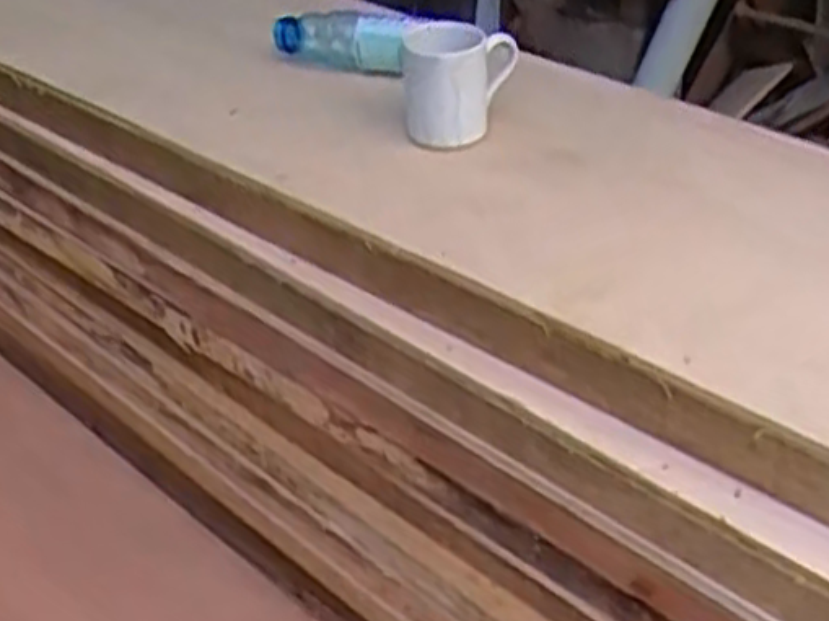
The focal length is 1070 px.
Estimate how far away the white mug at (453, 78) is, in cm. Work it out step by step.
Endpoints: (454, 21), (454, 150)
True size ≈ 12.9 cm
Size in the image = 150 − 21 = 129 px
Distance from the camera = focal length × true size / size in the image = 1070 × 12.9 / 129 = 107.0 cm
